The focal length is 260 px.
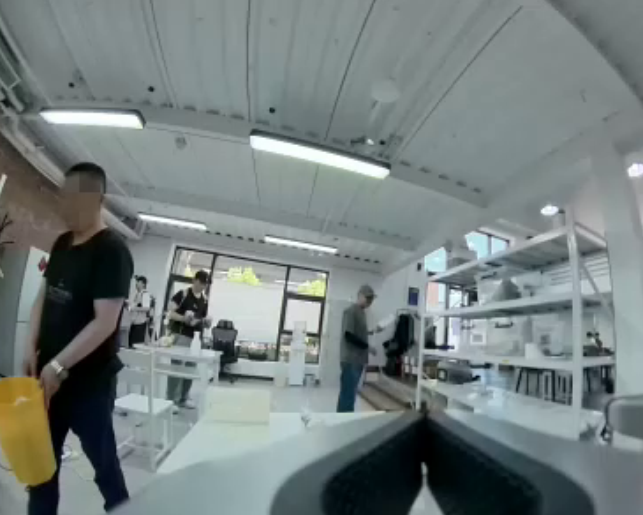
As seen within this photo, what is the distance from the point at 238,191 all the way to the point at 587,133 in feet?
13.460

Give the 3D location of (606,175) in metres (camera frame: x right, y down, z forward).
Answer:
(2.007, -0.690, 1.194)

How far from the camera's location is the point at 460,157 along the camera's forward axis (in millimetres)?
2305

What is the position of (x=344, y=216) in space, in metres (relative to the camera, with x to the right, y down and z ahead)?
(0.333, -0.636, 4.124)

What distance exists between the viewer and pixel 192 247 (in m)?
5.633

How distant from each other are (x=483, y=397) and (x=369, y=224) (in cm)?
311.2

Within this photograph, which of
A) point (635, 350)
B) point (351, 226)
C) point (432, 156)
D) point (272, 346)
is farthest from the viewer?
point (272, 346)

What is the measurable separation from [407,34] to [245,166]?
7.689ft

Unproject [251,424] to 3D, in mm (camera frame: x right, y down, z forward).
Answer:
(-298, 609, 934)

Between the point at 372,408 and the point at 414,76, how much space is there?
13.429 feet

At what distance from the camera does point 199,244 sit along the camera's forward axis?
18.567ft

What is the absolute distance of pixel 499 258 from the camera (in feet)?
6.039

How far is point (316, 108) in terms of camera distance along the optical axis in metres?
2.199

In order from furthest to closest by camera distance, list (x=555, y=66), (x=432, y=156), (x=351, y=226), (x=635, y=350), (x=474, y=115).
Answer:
(x=351, y=226) → (x=432, y=156) → (x=474, y=115) → (x=555, y=66) → (x=635, y=350)

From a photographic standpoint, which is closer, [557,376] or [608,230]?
[608,230]

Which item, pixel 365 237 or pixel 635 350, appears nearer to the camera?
pixel 635 350

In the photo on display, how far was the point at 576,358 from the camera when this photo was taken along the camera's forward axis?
0.921 meters

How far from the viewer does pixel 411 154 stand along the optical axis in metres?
2.455

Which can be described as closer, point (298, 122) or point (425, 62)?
point (425, 62)

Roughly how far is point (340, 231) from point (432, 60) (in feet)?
10.167

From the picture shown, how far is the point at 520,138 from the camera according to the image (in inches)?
71.54

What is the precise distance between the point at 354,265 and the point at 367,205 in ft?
7.833

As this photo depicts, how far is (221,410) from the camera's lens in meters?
0.934
